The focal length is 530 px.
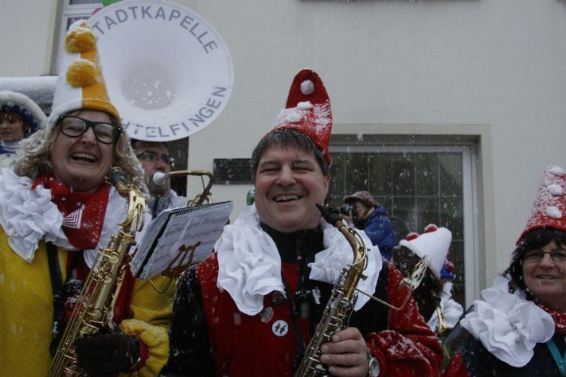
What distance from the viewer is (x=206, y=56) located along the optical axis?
13.4ft

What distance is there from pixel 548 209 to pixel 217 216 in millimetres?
1585

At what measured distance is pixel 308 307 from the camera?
6.24ft

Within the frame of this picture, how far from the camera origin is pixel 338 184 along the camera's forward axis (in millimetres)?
6311

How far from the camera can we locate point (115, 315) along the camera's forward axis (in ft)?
6.91

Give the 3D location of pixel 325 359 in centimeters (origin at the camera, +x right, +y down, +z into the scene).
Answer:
(13, 54, 167)

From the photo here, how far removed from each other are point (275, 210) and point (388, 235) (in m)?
2.50

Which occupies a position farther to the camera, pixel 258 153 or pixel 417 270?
pixel 417 270

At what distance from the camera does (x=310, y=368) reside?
177 cm

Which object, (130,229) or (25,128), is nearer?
(130,229)

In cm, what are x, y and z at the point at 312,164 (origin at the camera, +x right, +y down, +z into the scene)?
(11, -9, 204)

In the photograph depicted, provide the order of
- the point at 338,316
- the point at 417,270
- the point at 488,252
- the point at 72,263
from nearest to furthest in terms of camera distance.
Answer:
the point at 338,316
the point at 72,263
the point at 417,270
the point at 488,252

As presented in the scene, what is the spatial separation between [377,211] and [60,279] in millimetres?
2955

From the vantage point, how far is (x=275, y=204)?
6.54ft

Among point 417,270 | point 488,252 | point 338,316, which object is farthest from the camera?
point 488,252

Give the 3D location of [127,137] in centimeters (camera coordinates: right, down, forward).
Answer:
(-73, -24, 251)

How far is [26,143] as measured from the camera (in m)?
2.35

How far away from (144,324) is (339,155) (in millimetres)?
4620

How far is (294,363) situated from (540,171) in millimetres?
5090

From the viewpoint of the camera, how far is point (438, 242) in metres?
4.53

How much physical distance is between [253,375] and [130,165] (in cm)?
114

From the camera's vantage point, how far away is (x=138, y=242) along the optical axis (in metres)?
2.20
